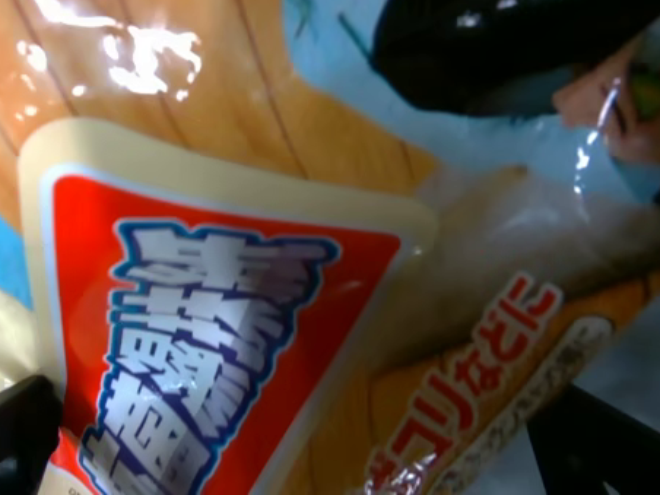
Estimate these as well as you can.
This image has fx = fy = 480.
What's the distance from the claw tips to the packet? A rough figure will do.

I'd put it at 4 centimetres.

